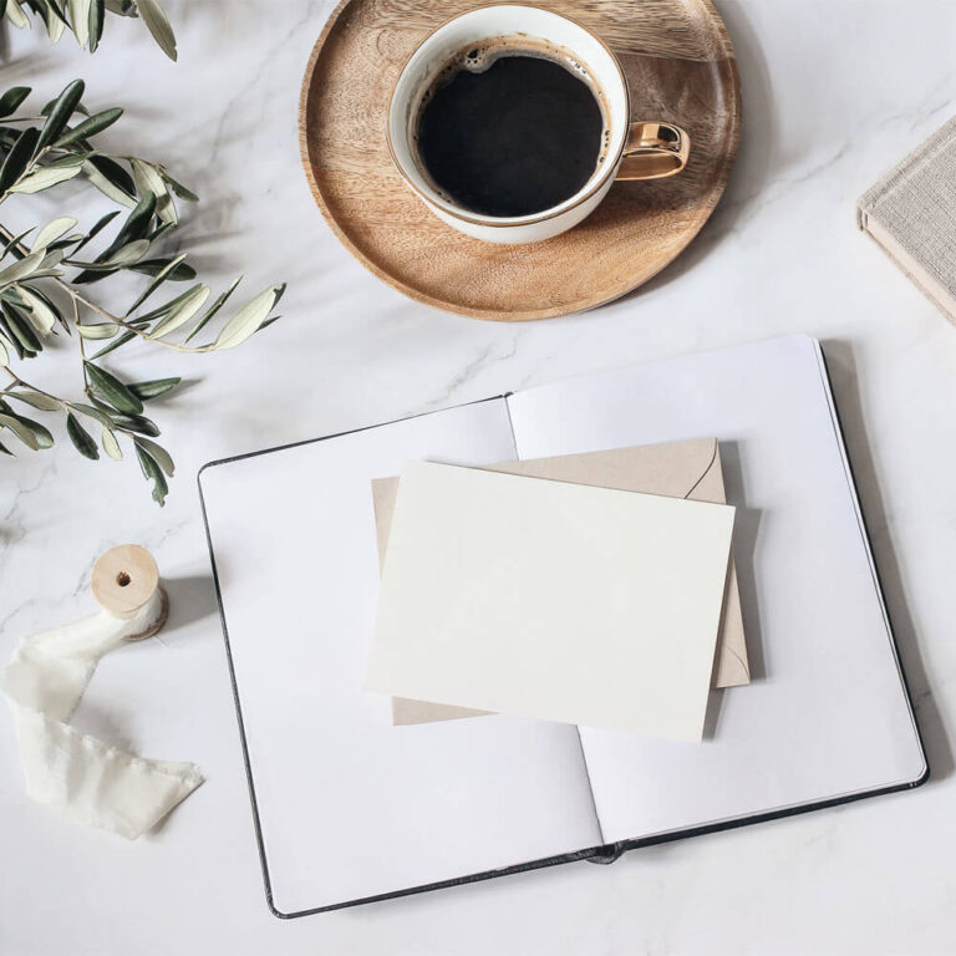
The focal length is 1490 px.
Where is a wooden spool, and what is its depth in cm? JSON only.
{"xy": [128, 585], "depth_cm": 67.1}
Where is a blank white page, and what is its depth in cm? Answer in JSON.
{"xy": [320, 706], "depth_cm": 68.9}
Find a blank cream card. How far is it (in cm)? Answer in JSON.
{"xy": [550, 599], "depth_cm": 67.7}
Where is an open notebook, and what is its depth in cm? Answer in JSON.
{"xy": [548, 771], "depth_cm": 67.8}
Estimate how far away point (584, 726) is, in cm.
67.8
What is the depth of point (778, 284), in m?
0.700
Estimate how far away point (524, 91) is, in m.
0.660
